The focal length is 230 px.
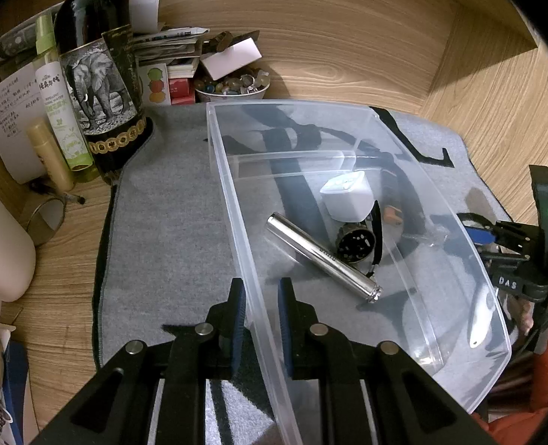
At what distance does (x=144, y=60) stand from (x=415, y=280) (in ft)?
1.171

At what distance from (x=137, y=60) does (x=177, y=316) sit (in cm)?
24.3

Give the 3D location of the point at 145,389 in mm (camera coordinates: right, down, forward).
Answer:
(-39, 52, 49)

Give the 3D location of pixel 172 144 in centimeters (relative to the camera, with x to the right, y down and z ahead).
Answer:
(-11.5, -9.0, 23.4)

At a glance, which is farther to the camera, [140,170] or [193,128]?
[193,128]

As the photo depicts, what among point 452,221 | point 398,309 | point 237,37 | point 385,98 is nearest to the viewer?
point 452,221

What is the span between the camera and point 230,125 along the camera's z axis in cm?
17.7

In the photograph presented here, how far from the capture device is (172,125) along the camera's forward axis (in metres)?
0.237

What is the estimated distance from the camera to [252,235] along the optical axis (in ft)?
0.611

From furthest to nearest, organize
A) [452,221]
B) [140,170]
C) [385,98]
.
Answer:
[385,98], [140,170], [452,221]

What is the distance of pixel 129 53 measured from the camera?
0.413 feet

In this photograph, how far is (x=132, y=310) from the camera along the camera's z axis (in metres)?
0.136

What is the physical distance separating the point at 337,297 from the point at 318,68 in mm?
381

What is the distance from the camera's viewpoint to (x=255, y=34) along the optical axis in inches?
9.37

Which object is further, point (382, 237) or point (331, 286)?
point (382, 237)

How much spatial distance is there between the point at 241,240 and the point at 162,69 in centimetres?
23.1

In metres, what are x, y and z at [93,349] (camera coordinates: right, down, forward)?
(-0.138, 0.098, 0.116)

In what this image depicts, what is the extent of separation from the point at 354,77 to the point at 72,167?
489mm

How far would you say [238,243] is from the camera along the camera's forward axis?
9.7 centimetres

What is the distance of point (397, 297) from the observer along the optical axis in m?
0.172

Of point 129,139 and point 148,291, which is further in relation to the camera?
point 129,139

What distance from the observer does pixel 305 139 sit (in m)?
0.215

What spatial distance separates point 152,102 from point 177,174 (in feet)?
0.357
